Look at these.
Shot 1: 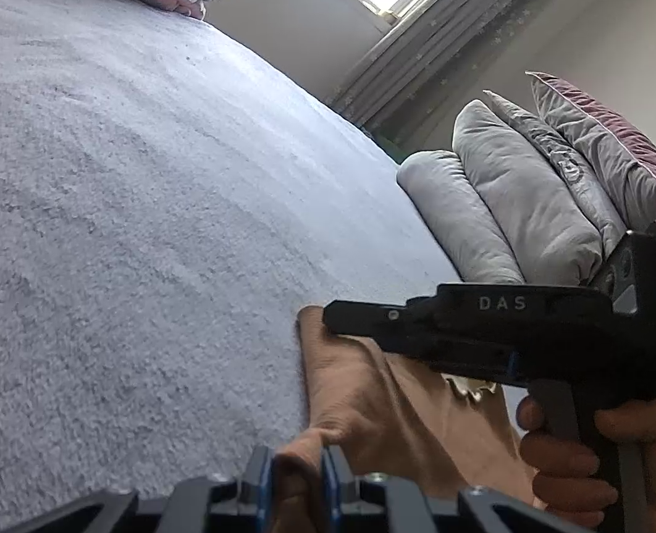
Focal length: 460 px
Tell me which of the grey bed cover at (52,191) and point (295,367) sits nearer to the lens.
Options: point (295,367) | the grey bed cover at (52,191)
the grey bed cover at (52,191)

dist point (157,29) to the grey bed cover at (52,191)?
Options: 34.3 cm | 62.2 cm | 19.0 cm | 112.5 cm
62.2 cm

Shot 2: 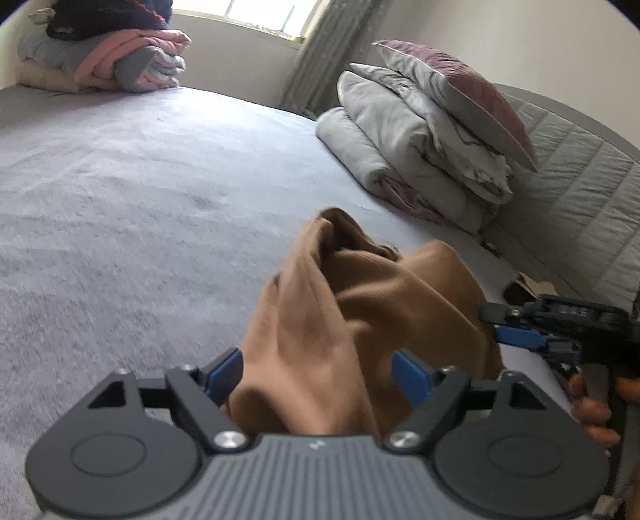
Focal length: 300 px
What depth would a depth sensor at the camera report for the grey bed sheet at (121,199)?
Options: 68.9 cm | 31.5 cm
31.5 cm

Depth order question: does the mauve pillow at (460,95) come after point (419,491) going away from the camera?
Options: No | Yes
Yes

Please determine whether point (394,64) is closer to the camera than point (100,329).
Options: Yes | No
No

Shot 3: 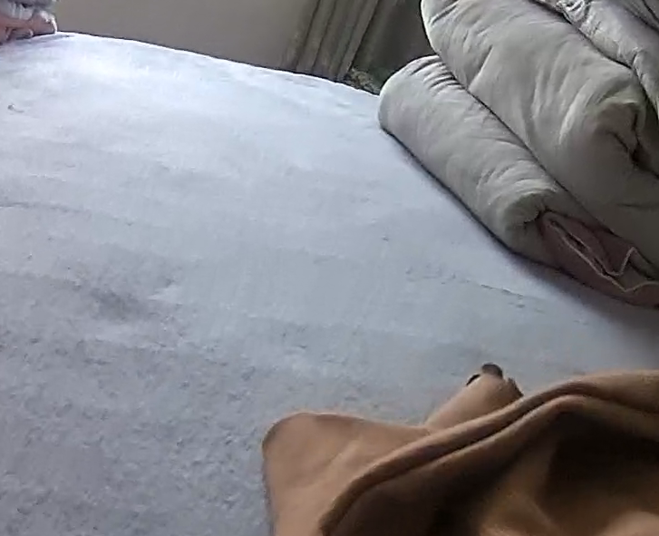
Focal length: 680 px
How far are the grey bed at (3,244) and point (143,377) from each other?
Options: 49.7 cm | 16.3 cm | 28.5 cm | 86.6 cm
16.3 cm

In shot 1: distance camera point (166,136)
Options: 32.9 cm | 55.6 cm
32.9 cm

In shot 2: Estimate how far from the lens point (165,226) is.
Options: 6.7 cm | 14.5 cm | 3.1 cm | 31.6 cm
31.6 cm

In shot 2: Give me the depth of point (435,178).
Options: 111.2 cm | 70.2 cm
70.2 cm

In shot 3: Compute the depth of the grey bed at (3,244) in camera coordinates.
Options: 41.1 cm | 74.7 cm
41.1 cm

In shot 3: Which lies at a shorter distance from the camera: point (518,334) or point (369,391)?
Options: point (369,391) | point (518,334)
point (369,391)

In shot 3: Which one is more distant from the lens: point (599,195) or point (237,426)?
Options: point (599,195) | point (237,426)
point (599,195)

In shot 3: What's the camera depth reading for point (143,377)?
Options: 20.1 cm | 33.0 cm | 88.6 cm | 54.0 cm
33.0 cm

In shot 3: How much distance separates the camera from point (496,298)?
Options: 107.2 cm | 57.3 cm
57.3 cm

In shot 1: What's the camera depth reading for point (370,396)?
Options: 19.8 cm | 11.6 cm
19.8 cm

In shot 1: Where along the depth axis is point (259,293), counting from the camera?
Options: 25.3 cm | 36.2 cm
25.3 cm

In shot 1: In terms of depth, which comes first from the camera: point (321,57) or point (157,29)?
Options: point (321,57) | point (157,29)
point (157,29)

